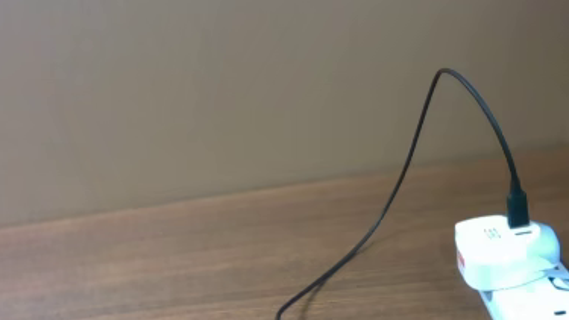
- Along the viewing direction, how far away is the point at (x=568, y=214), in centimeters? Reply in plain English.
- The point at (x=568, y=214) appears at a camera distance of 44.2 cm.
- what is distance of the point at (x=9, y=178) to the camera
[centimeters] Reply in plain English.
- Measured from the camera, the point at (x=9, y=178) is 67.6 cm away.
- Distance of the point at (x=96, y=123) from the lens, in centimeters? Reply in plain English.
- Along the camera's viewing axis, the point at (x=96, y=123) is 63.3 cm out.
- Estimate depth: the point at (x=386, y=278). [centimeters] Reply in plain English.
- The distance from the camera to the point at (x=386, y=278) is 41.5 cm.
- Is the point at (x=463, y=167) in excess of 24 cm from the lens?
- yep
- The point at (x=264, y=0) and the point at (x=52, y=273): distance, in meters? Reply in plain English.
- The distance from the point at (x=264, y=0) to the point at (x=52, y=273) is 0.379 m.
